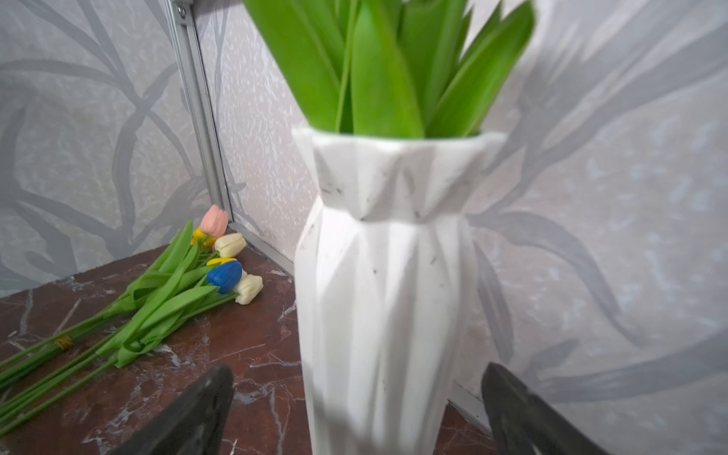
Measured in 3D, the distance from point 440,315 to the flowers seen at 177,283 is 34.6 cm.
From the viewpoint of this photo, the flowers seen at 177,283 is 32.2 cm away.
Comparing point 200,286 and point 440,315, the smaller distance from the camera belongs to point 440,315.
Between point 162,68 and point 266,104, the distance is 24.9 cm.
From point 483,234 to point 200,286 it is 33.6 cm.
The real-world distance between point 254,389 and point 630,317 is approximately 31.3 cm.
